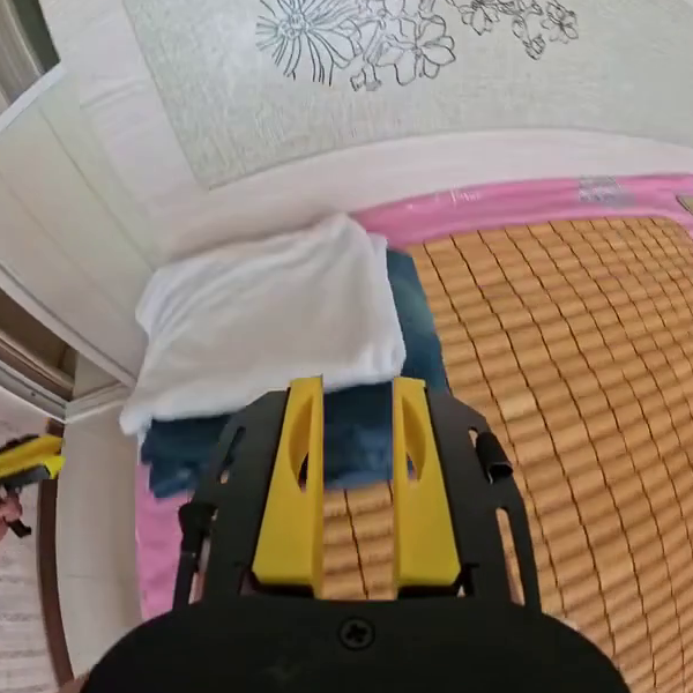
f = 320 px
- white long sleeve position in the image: <267, 323>
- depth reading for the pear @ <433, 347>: Pear not found.
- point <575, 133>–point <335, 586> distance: 64 cm.
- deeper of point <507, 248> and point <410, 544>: Point <507, 248>.
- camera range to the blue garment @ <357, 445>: 20 cm.
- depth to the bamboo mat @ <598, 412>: 23 cm.
